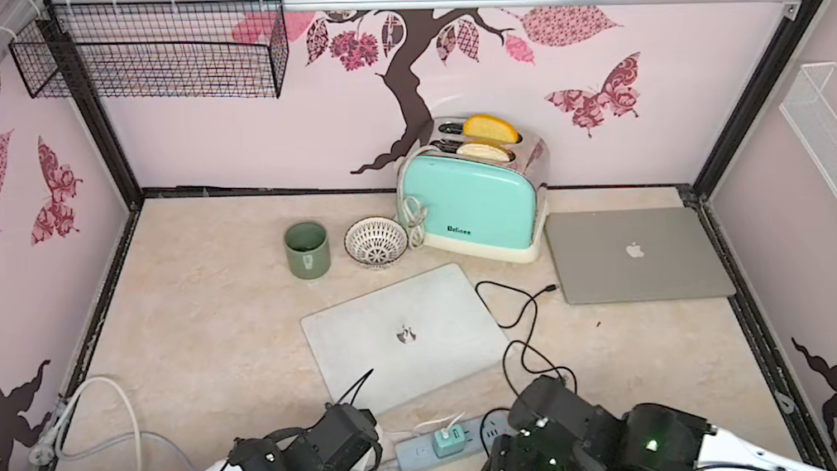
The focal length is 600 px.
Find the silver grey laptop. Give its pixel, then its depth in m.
(599, 257), 1.115 m
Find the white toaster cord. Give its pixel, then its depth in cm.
(414, 217), 104.5 cm
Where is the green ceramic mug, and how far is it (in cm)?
(308, 243), 107.7 cm
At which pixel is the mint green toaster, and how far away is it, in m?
(480, 196), 1.022 m
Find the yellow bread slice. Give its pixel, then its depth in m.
(476, 127), 1.072 m
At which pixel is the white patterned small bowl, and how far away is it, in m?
(375, 242), 1.132 m
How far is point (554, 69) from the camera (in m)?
1.07
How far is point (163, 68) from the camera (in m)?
0.95
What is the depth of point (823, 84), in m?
0.93
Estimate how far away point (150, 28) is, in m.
0.95
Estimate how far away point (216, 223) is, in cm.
119.6
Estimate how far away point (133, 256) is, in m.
1.14
